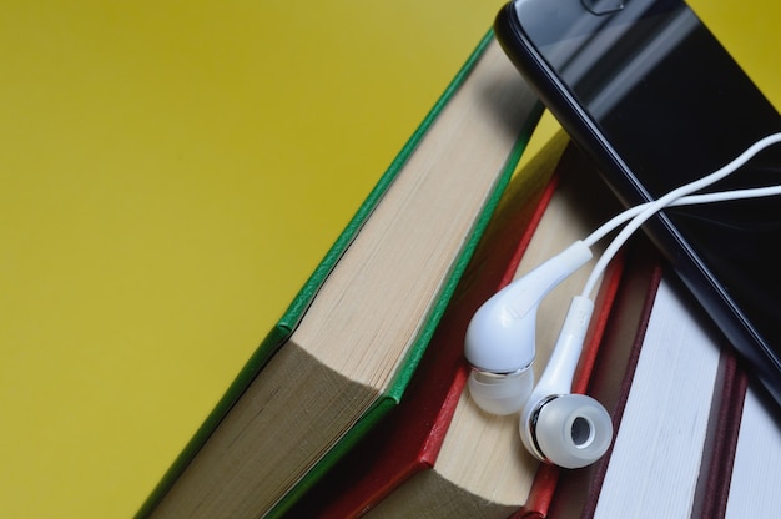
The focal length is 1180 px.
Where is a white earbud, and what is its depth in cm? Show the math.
Pixel: (513, 334)
Opposite edges: (478, 404), (575, 242)
Size in the image = √((575 - 478)² + (404 - 242)²) = 189 px
Physical size ≈ 3.1 cm
Distance from the camera = focal length · physical size / size in the image = 1180 · 3.1 / 189 = 19.4 cm
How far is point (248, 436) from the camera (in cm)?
21.4
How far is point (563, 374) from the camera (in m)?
0.198
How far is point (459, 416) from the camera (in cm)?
19.5
